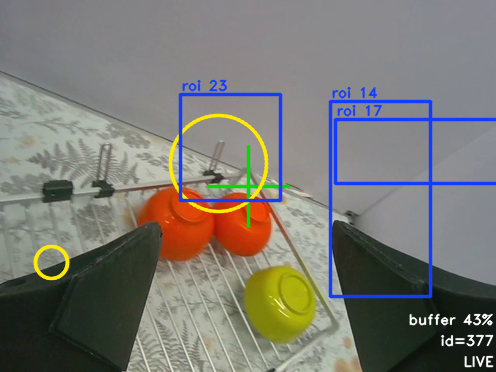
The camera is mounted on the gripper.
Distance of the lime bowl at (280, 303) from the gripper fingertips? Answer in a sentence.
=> The lime bowl at (280, 303) sits 11.5 inches from the gripper's fingertips.
